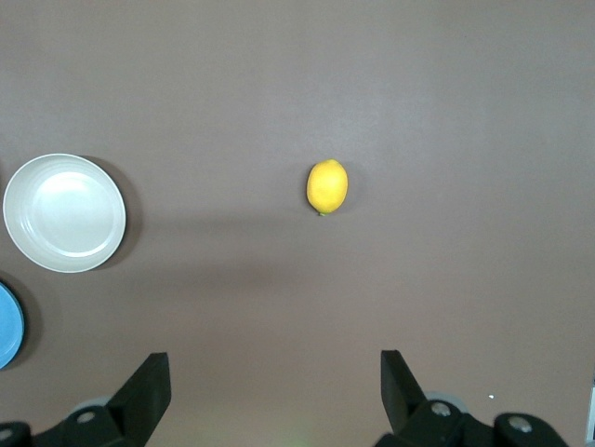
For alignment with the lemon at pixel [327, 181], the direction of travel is right.
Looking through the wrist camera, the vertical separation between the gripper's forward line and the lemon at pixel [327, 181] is 81 mm up.
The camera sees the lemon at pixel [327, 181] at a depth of 561 mm.
